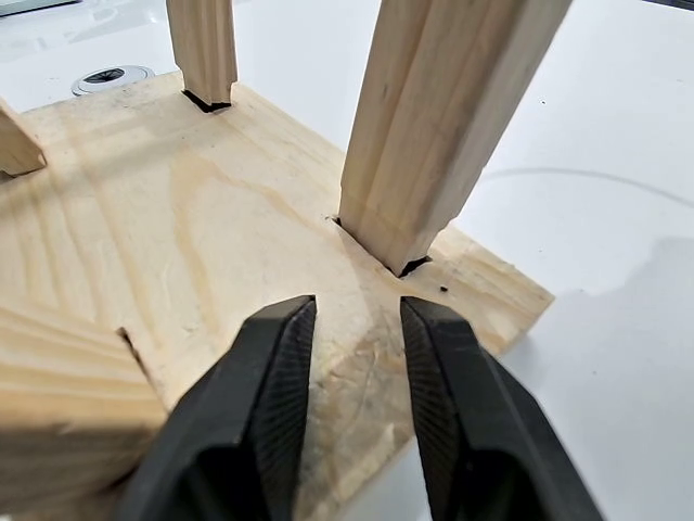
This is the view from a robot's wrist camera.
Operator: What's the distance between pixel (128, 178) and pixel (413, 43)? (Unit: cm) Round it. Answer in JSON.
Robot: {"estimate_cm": 14}
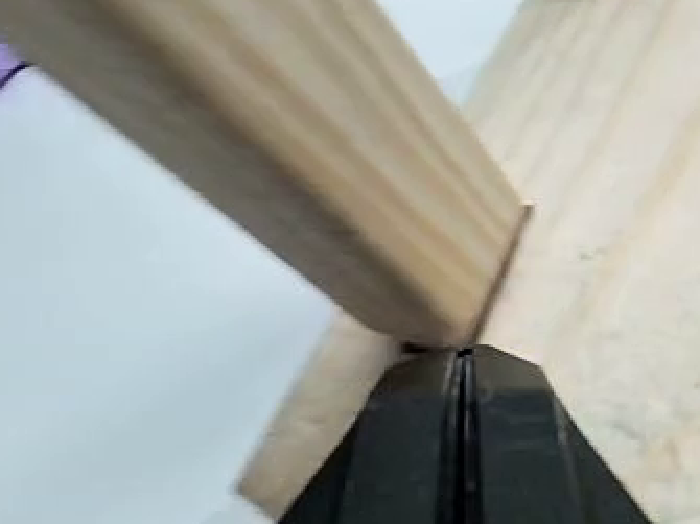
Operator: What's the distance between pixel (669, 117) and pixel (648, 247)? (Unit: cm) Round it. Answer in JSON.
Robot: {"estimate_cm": 4}
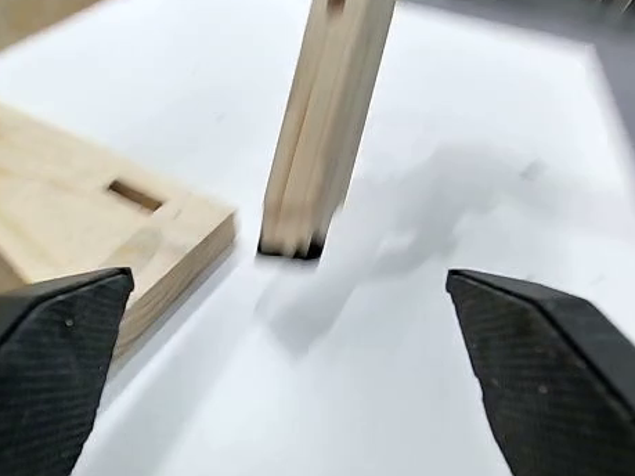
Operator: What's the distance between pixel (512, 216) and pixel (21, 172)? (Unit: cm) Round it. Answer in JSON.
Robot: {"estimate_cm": 32}
